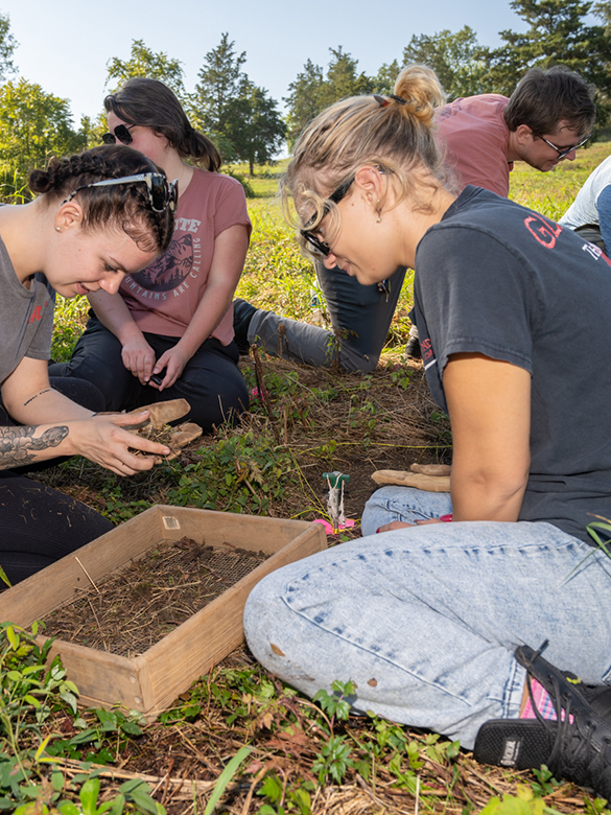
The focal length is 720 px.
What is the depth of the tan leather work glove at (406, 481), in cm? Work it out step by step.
Edges: (371, 475), (450, 484)
Physical size ≈ 24.4 cm
Apparent size = √((450 - 371)² + (484 - 475)²) = 80 px
Distance = focal length · physical size / apparent size = 720 · 24.4 / 80 = 219.6 cm
